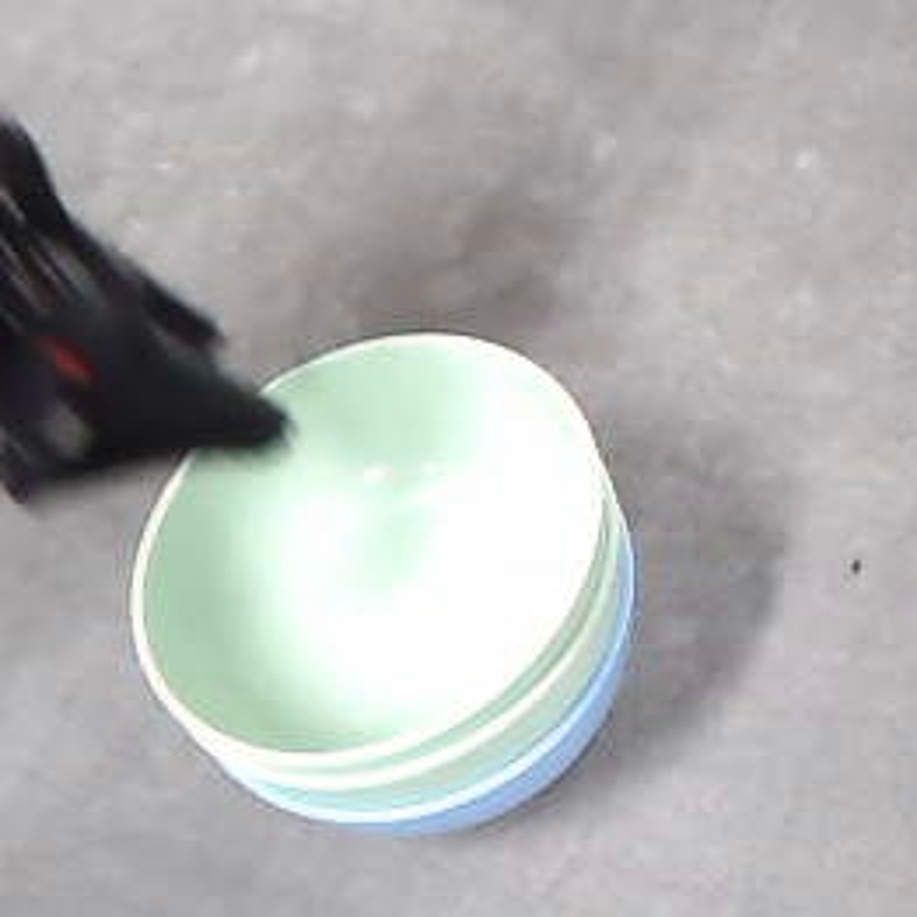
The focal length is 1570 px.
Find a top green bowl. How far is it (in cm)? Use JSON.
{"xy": [344, 593], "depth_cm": 48.0}
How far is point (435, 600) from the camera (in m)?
0.476
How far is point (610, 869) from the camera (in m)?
0.449
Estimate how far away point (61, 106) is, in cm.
68.0
